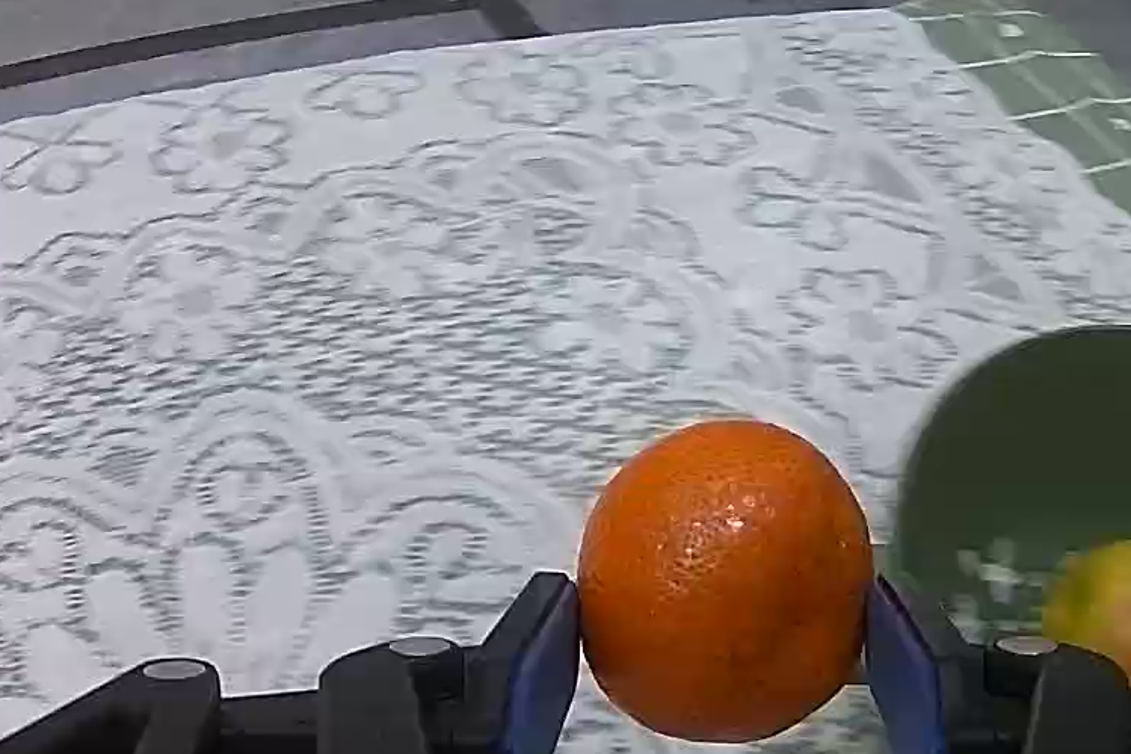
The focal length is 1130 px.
Can I get the width of the orange at (724, 561)? (Unit: millimetres) No need to be exact. Tell me briefly. About 38 mm across.
Which one's nearer, the orange at (724, 561) or the green bowl at (1075, 438)? Tell me briefly. The orange.
